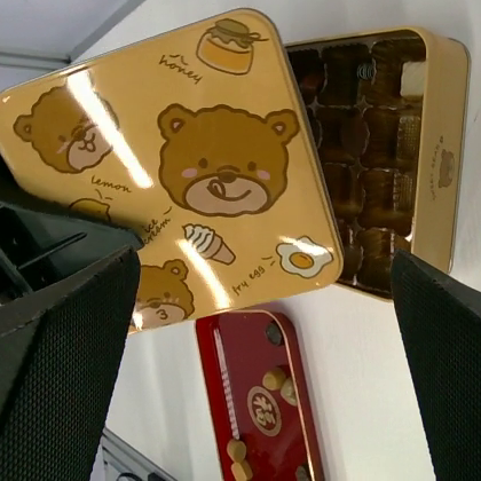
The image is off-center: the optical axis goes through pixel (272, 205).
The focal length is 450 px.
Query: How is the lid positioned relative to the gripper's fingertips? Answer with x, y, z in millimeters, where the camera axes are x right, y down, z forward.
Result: (-56, -59, 116)
